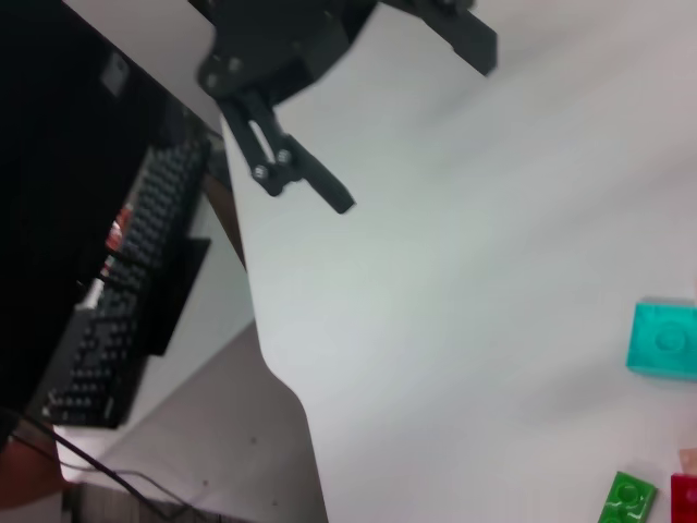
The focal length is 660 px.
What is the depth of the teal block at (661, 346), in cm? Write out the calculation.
True size ≈ 3.5 cm
Endpoints: (661, 377), (663, 301)
Size in the image = √((663 − 661)² + (377 − 301)²) = 76 px
Distance = focal length × true size ÷ size in the image = 660 × 3.5 ÷ 76 = 30.4 cm
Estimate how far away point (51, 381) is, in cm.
87.6
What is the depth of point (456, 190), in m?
0.416
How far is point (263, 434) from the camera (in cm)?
89.3
